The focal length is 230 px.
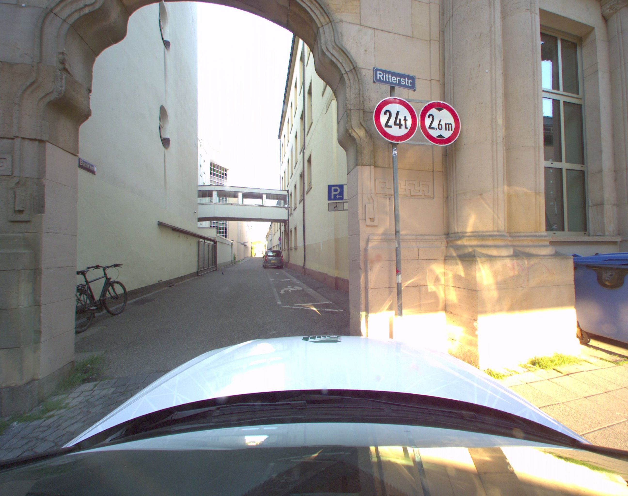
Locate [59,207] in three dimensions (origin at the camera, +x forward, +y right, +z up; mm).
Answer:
(2492, -2744, 409)

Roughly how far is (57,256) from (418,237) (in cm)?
423

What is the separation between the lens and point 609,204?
437 cm

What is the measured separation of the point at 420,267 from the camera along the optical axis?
3257mm

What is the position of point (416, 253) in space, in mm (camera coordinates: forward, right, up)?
(3256, 1355, -100)

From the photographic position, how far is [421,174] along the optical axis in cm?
345

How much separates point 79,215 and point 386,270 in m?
3.76

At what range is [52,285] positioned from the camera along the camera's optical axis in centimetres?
238

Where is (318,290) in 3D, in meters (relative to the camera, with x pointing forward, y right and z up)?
(8.02, 0.00, -1.50)

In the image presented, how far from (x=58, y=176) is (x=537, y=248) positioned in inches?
226

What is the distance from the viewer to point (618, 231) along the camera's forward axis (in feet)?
13.9

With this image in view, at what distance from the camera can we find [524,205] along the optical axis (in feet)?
10.6

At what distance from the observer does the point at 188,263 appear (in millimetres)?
11563

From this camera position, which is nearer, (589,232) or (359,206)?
(359,206)

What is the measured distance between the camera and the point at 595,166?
4.36 meters

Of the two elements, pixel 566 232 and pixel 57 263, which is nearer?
pixel 57 263

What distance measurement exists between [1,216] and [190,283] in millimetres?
8585

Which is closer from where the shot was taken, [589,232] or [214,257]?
[589,232]

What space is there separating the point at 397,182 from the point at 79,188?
3.96 m

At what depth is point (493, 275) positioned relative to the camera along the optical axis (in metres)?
2.94

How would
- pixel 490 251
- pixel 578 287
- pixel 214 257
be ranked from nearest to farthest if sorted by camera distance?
pixel 490 251, pixel 578 287, pixel 214 257

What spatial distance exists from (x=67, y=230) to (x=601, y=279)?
21.5 feet

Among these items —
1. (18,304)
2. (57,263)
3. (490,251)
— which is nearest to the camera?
(18,304)
